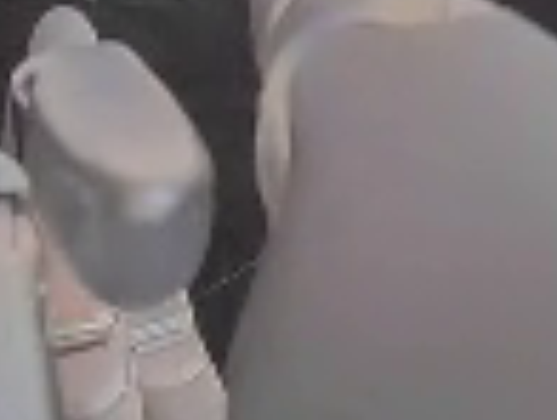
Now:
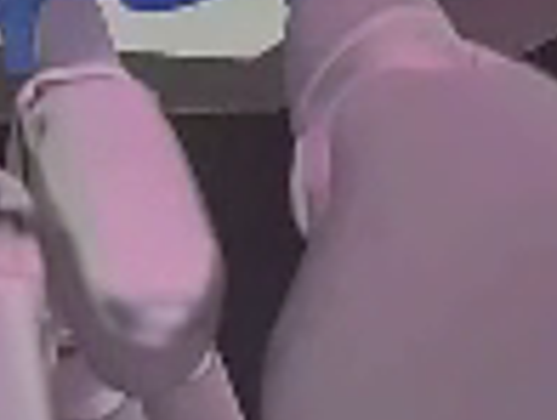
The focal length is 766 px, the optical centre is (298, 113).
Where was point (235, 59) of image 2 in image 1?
out of view
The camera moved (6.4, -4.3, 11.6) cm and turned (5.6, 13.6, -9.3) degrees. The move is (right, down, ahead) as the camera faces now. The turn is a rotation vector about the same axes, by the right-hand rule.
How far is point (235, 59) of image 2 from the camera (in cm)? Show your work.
In image 1: out of view, so can't triangulate
Depth ≈ 33.7 cm
